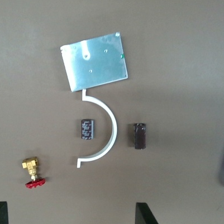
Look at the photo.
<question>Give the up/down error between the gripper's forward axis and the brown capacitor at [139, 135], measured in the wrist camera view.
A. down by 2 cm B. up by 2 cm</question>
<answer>B. up by 2 cm</answer>
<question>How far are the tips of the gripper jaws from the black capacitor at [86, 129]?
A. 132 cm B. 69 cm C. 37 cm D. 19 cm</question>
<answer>C. 37 cm</answer>
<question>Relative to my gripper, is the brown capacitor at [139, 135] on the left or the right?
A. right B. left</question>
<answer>A. right</answer>
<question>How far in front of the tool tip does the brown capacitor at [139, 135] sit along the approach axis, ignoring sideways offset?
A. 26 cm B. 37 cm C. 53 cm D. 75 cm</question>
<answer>B. 37 cm</answer>
